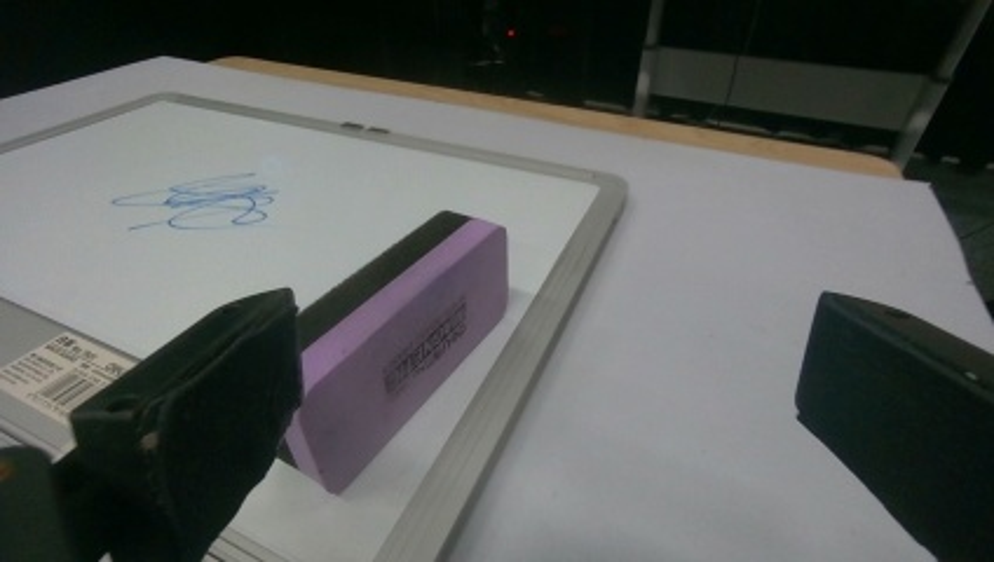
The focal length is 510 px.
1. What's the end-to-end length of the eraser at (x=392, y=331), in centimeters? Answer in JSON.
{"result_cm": 10.7}
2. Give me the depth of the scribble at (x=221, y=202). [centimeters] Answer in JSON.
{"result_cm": 32.1}
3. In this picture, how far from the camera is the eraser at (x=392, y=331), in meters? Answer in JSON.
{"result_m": 0.164}
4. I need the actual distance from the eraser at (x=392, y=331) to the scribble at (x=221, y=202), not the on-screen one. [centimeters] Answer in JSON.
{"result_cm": 22.0}
